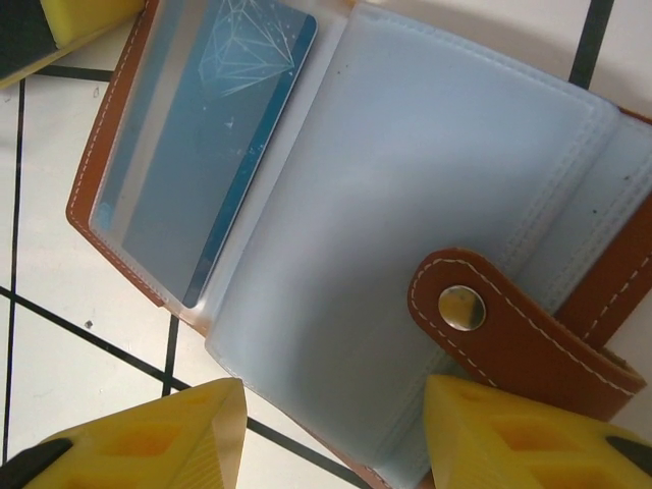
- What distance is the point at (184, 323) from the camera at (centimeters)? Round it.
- That's 13 cm.
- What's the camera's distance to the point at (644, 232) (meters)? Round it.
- About 0.07 m from the camera.
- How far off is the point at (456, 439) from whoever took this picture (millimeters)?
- 71 mm from the camera.
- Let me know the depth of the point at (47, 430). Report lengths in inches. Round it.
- About 7 in.
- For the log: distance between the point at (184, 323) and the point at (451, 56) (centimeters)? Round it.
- Approximately 11 cm.
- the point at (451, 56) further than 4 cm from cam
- Yep.
